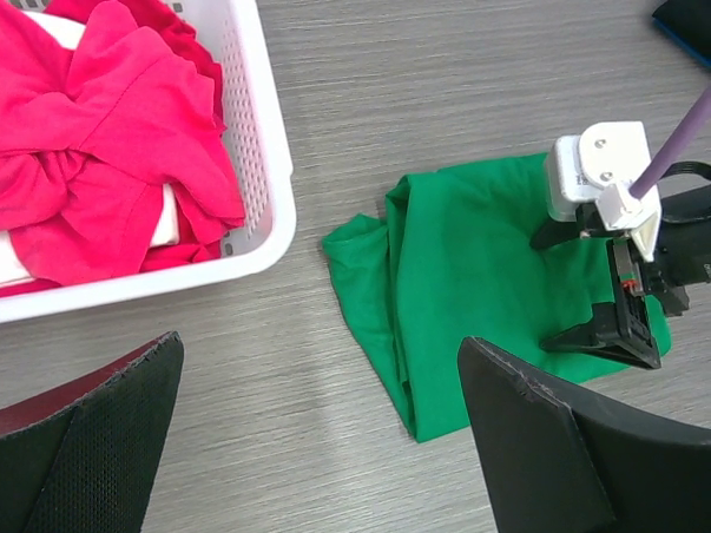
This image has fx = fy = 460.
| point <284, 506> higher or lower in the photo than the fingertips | Lower. |
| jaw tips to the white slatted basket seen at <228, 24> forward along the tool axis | 29.1 centimetres. |
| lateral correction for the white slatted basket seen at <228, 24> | Left. |
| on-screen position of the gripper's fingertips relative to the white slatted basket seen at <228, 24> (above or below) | Below. |
